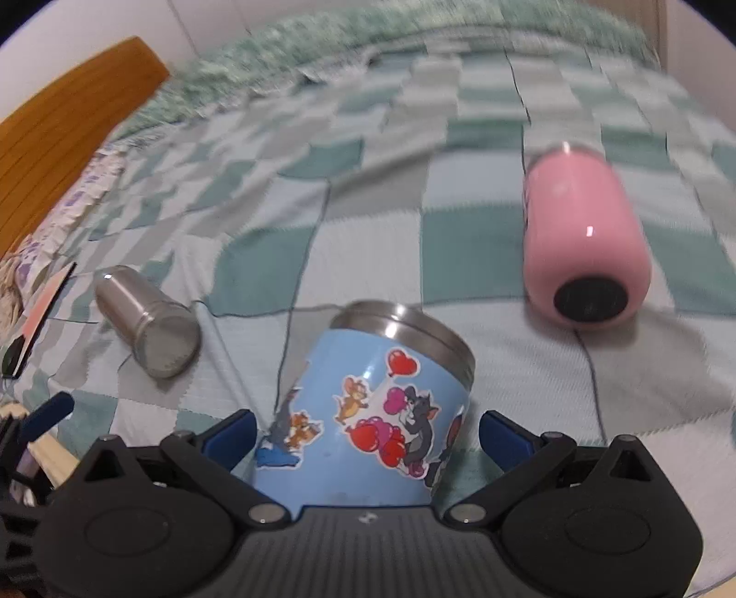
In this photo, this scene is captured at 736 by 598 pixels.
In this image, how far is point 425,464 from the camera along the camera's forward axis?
12.9 cm

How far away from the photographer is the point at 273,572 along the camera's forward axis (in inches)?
1.64

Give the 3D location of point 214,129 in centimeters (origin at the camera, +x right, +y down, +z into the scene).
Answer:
(-38.7, -49.7, 67.3)

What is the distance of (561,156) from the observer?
18.8cm

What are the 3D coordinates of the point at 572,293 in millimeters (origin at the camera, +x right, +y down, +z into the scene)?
(113, -21, 169)

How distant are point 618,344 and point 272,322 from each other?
255 mm

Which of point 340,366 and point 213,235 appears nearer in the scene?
point 340,366

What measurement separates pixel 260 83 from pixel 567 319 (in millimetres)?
962

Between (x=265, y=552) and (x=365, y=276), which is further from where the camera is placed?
(x=365, y=276)

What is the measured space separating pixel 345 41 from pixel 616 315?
0.918 meters

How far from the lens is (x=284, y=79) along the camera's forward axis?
696mm

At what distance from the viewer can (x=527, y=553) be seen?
4.4cm

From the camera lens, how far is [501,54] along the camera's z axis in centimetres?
53.4

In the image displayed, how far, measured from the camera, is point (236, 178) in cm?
44.6

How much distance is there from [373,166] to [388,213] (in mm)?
81

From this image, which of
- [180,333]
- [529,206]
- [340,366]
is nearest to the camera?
[340,366]

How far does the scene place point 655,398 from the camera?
152 mm

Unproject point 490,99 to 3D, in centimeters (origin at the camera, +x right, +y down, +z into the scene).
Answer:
(18.3, -35.7, 41.9)

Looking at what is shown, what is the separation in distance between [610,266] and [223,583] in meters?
0.197

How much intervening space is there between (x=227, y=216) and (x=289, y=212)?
94 millimetres

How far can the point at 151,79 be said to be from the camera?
3.989 feet

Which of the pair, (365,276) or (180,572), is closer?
(180,572)

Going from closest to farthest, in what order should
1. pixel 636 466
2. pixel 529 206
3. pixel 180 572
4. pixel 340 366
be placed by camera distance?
pixel 180 572
pixel 636 466
pixel 340 366
pixel 529 206
